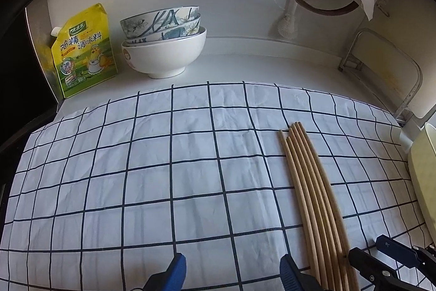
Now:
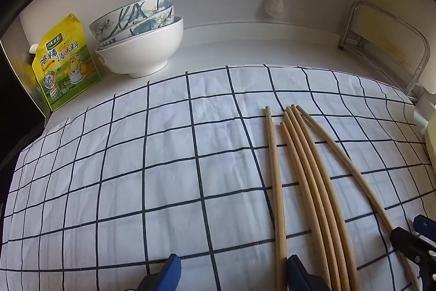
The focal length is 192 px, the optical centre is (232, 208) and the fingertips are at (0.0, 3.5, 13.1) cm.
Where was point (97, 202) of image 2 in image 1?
[124, 189]
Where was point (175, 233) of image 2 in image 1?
[201, 220]
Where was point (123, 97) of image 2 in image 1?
[147, 96]
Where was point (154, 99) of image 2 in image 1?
[178, 102]
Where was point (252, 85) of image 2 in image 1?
[264, 102]
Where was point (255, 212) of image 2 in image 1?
[266, 207]
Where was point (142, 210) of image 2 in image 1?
[170, 198]
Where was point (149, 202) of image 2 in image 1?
[176, 192]
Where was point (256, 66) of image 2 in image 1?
[268, 85]
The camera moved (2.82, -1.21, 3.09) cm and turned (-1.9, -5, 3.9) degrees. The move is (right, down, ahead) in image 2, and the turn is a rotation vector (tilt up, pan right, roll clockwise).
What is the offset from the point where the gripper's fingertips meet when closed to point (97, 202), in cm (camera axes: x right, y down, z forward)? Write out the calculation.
Same point in image 1: (124, 189)
Lens distortion: too large to triangulate
Estimated depth ≈ 13.9 cm
Right of the camera ≈ -11.9 cm
Down from the camera ≈ -0.5 cm
From the fingertips = (right, down, depth) - fingertips = (-11.9, -0.5, 13.9) - (0.0, 3.5, 13.1) = (-11.9, -4.0, 0.8) cm
Between the fingers? no
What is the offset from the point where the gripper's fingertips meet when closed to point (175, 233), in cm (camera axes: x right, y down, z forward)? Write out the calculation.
Same point in image 1: (201, 220)
Lens distortion: small
With the camera's turn undone = (201, 220) rotated by (1.9, 5, -3.9) degrees = (219, 215)
Disparity in x = 219 - 175 = 44 px
Pixels from centre = 219 - 232 = -13 px
Depth = (focal length · move right - pixels from centre · move ahead) / disparity = (192 · 2.82 - (-13) · 3.09) / 44 = (541.44 - (-40.17)) / 44 = 581.61 / 44 = 13.2 cm
Right of the camera ≈ -4.1 cm
Down from the camera ≈ 1.8 cm
From the fingertips = (right, down, depth) - fingertips = (-4.1, 1.8, 13.2) - (0.0, 3.5, 13.1) = (-4.1, -1.7, 0.1) cm
Between the fingers? maybe
